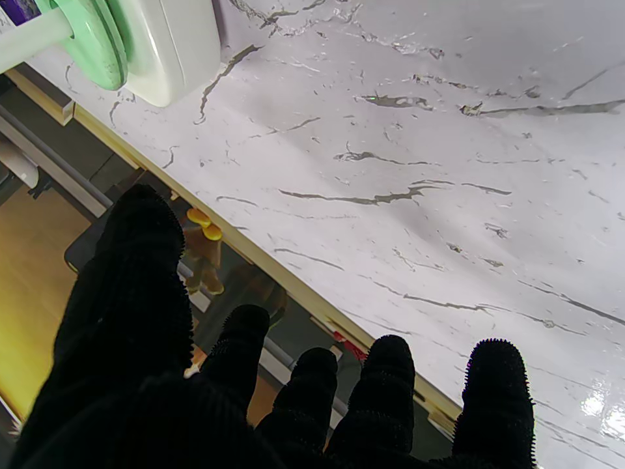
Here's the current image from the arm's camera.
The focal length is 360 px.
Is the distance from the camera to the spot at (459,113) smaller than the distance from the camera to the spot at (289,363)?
yes
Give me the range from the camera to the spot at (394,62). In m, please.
It's about 0.12 metres away.
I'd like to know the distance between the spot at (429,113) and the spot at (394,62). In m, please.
They're about 0.02 metres apart.
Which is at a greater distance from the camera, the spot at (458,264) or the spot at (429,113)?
My answer is the spot at (458,264).
